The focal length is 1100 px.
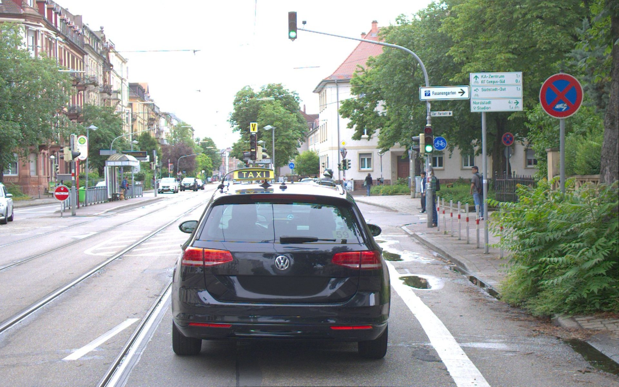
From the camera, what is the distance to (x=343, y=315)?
26.4ft

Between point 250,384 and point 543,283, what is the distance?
20.3 feet

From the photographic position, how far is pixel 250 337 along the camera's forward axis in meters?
8.11

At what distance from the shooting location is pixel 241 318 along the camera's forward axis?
26.4 feet

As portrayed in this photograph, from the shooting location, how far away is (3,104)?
6487 centimetres

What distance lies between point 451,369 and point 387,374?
673mm

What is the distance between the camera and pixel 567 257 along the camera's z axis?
43.3 ft

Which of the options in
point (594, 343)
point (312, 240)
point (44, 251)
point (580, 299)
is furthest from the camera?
point (44, 251)

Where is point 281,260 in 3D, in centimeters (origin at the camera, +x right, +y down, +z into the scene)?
(-19, 52, 813)

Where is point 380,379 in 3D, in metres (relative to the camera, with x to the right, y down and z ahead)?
(0.56, 1.45, 8.49)

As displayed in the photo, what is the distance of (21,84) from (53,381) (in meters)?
71.5

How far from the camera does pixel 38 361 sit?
904cm

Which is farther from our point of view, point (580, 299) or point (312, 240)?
point (580, 299)

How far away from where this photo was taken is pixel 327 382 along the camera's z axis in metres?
8.38

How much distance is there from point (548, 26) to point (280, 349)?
1598 inches

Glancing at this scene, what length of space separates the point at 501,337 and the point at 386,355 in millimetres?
2981

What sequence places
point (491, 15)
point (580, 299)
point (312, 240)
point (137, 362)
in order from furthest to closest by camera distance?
point (491, 15) > point (580, 299) > point (137, 362) > point (312, 240)

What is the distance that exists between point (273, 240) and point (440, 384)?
1675 mm

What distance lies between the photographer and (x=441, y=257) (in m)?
22.3

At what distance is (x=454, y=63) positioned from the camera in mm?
50553

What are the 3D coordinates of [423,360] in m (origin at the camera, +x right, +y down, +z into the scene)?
(1.00, 1.46, 9.50)

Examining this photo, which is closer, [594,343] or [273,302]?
[273,302]
